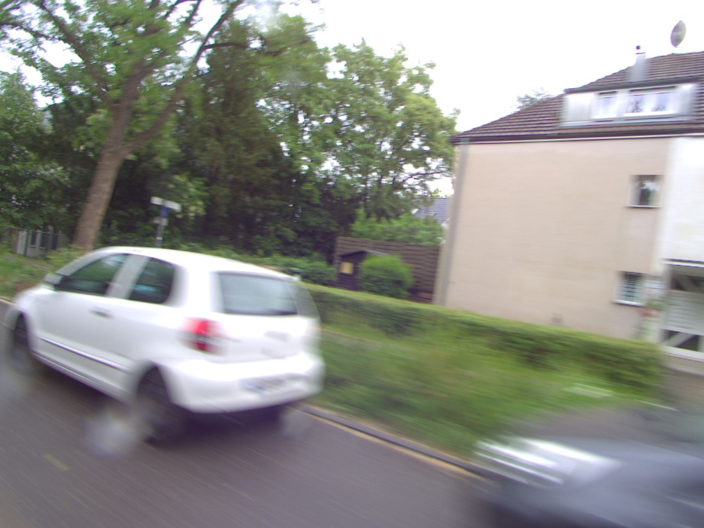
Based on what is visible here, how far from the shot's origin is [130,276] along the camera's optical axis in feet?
13.4

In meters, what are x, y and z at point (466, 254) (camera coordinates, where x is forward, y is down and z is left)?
(14.51, -0.32, -3.87)

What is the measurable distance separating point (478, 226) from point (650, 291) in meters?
5.29

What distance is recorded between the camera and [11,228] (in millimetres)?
22220

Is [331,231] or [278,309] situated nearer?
[278,309]

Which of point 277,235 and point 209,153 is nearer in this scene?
point 209,153

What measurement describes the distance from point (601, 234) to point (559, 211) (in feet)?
4.46

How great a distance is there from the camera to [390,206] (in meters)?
28.8

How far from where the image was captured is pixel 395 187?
101 ft

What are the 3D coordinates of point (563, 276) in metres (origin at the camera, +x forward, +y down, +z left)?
(12.62, 0.37, -6.33)

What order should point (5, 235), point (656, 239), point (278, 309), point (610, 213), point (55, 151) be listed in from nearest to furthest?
point (278, 309) < point (656, 239) < point (610, 213) < point (55, 151) < point (5, 235)

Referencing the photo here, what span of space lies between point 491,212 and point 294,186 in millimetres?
13844

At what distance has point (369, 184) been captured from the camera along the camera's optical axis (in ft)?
103

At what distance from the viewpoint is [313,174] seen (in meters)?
20.5

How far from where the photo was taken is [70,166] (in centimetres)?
1684

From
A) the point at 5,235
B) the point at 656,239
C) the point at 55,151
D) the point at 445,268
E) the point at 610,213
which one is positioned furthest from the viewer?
the point at 5,235

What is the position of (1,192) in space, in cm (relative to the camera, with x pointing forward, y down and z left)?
(2556, -380, 1945)

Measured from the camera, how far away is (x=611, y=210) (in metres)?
12.0

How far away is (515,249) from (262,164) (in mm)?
12906

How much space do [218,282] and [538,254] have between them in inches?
456

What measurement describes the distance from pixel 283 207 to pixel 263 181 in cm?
219

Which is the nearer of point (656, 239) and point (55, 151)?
point (656, 239)

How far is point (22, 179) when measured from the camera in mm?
25465
